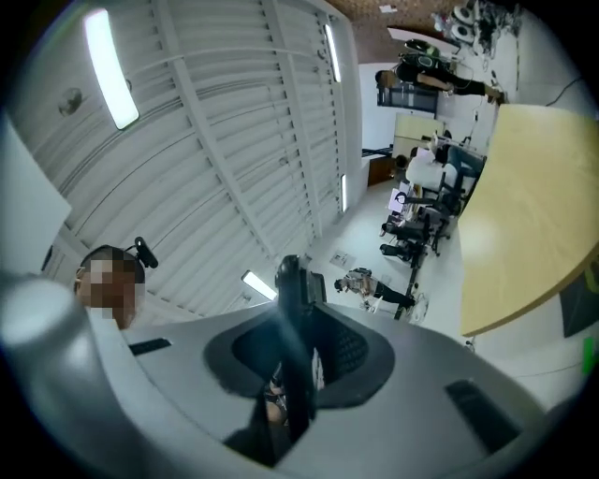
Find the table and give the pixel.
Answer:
(528, 205)

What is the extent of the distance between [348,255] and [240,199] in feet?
10.299

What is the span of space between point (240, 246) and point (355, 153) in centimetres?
398.3

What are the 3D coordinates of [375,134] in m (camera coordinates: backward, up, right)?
(-5.561, 5.017, 3.676)

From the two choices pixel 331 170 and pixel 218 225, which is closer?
pixel 218 225

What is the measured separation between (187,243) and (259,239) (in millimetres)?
1101

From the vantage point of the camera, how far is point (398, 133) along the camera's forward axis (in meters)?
3.936

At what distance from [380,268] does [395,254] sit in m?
0.547

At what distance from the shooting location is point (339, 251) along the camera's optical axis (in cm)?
395.9

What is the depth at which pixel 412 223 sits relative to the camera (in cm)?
219.8

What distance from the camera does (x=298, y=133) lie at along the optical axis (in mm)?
2135

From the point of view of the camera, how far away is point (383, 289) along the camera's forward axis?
2.364 m

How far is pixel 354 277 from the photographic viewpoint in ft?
8.645

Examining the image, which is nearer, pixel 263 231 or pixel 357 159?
pixel 263 231

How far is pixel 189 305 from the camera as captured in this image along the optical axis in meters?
1.763

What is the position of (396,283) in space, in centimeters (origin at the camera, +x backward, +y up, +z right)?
(-301.9, -119.0, 237.1)

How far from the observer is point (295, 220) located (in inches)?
123.50
